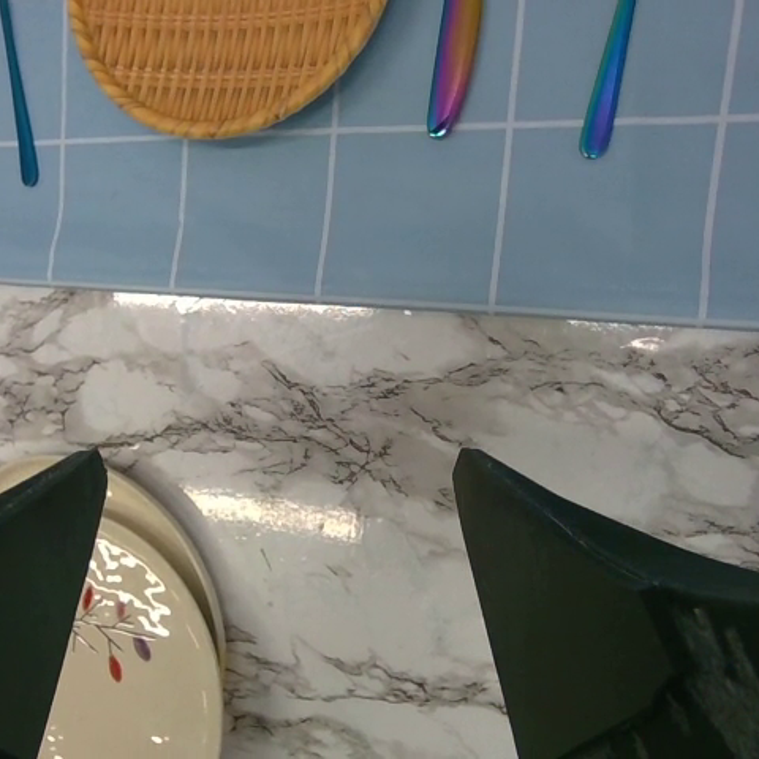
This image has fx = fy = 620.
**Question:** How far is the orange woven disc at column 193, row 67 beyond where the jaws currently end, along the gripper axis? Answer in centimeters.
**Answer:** 24.0

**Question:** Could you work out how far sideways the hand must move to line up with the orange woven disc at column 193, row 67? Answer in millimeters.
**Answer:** left 46

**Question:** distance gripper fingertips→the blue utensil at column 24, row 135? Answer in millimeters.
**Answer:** 315

